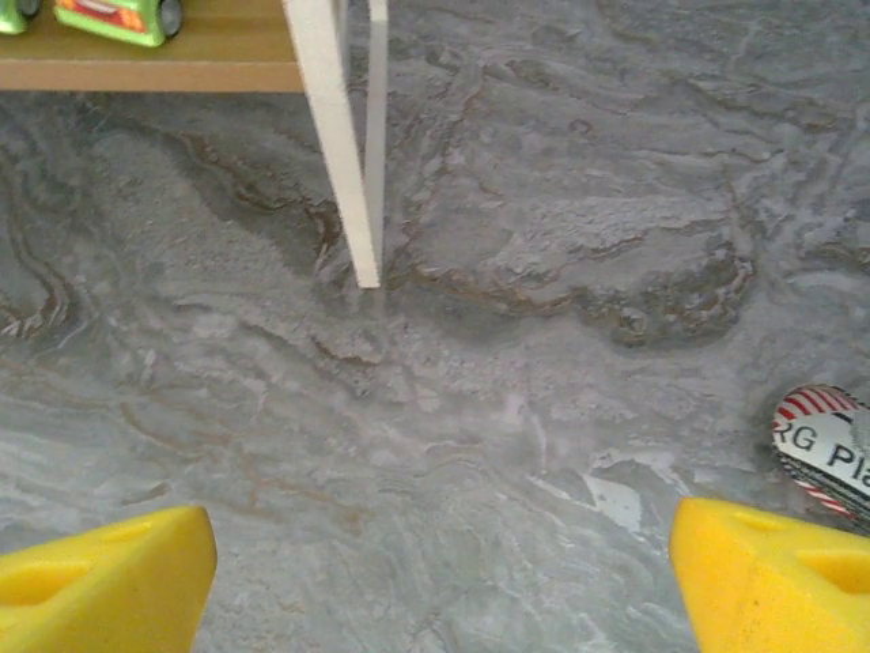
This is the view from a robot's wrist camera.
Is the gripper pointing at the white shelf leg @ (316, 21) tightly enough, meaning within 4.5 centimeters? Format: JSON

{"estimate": false}

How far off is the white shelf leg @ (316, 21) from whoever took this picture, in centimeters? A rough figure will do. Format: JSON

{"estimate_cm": 13}

